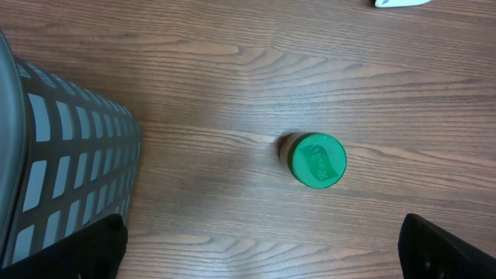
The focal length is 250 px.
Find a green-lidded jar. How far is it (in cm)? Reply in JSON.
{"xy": [312, 154], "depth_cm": 29.3}
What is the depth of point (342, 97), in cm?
37.7
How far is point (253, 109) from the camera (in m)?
0.370
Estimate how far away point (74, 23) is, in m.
0.351
